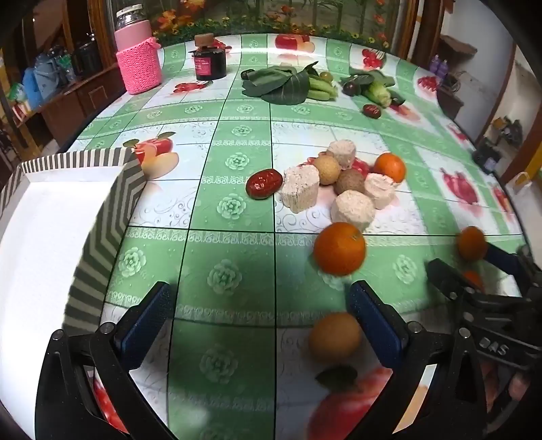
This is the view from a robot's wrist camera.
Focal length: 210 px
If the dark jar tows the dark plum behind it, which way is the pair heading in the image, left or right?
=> Left
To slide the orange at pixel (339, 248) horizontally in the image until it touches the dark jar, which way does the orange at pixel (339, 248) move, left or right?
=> Left
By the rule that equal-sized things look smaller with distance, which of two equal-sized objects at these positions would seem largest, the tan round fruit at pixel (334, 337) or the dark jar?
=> The tan round fruit
